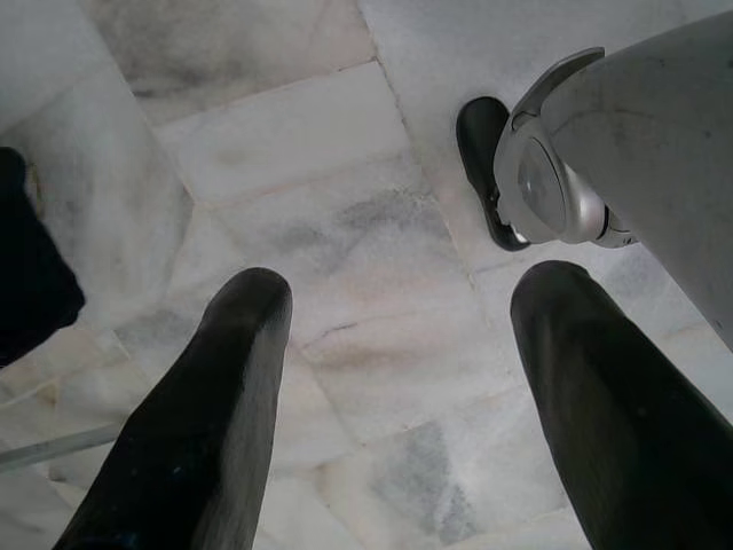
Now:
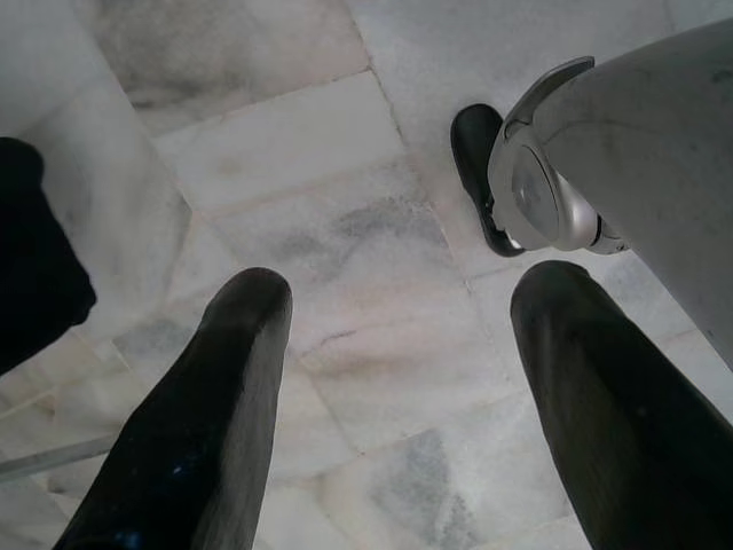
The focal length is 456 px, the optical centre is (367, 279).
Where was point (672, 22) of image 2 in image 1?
[684, 14]
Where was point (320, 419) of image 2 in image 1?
[321, 411]
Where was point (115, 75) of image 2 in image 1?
[116, 62]
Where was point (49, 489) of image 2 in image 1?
[51, 478]
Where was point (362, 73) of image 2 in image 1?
[368, 64]
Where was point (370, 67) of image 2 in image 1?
[376, 57]
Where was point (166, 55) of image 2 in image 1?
[168, 43]
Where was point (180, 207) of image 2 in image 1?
[182, 198]
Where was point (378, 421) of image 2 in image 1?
[379, 413]
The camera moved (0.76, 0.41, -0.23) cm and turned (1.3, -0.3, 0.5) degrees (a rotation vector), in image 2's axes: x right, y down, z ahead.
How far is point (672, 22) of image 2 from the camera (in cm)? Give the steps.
In image 1: (684, 14)
Lens distortion: small
Without the rotation = (684, 14) rotated by (-1.3, 0.3, -0.5) degrees = (681, 24)
Shift in x = 681 - 672 = 9 px, too small to triangulate
Estimated depth: about 51.5 cm
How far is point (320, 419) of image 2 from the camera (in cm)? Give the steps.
In image 1: (321, 411)
Lens distortion: small
Without the rotation = (321, 411) rotated by (-1.3, 0.3, -0.5) degrees = (324, 423)
Shift in x = 324 - 320 = 4 px, too small to triangulate
Estimated depth: about 71.5 cm
